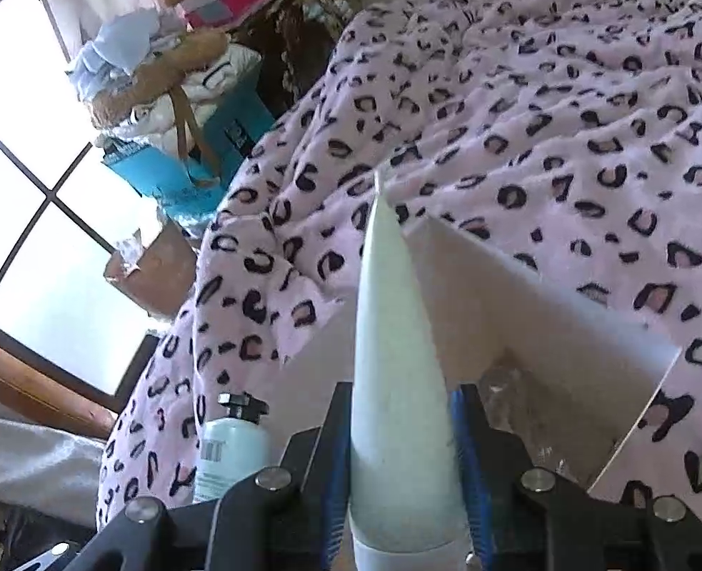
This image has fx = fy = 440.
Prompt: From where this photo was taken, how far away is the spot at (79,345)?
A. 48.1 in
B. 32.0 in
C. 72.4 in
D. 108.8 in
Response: A. 48.1 in

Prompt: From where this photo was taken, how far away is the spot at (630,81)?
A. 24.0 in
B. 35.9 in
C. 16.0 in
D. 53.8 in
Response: C. 16.0 in

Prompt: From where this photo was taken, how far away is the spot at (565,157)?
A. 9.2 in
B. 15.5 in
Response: B. 15.5 in

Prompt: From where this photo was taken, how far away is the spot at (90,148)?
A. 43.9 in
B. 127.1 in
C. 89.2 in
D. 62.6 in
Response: A. 43.9 in

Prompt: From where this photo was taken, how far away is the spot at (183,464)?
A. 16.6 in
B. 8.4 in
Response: A. 16.6 in

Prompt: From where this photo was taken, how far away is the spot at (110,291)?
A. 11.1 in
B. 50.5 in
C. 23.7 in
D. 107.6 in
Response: B. 50.5 in

